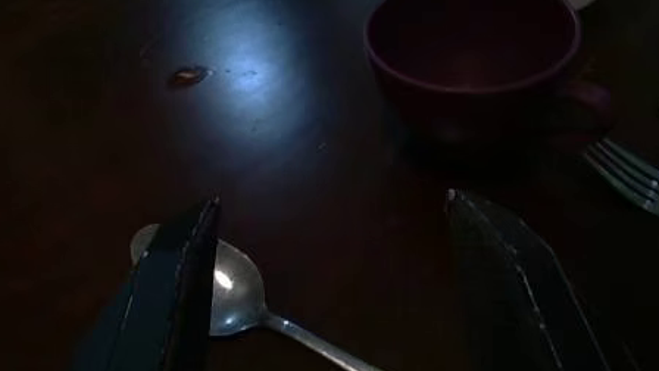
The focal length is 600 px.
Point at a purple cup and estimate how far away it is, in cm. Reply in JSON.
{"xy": [472, 52], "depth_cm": 32.3}
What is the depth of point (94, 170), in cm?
34.5
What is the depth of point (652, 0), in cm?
37.1
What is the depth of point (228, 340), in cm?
25.6
